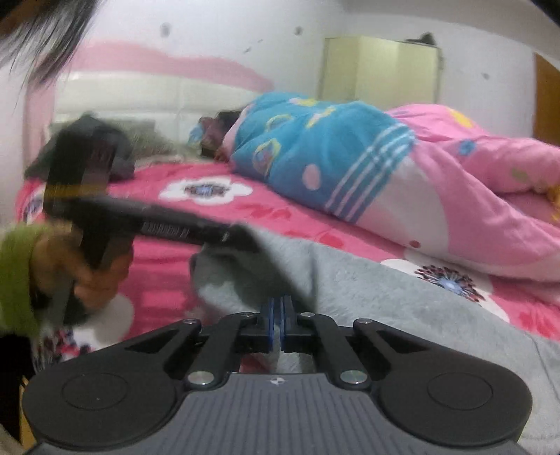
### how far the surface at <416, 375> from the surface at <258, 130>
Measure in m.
about 0.951 m

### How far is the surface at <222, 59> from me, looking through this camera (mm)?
about 1272 mm

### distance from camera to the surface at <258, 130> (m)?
about 0.890 m

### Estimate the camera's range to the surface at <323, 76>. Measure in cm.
about 215.0 cm

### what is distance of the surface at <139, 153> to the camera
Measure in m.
about 0.822 m

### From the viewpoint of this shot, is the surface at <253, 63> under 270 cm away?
yes

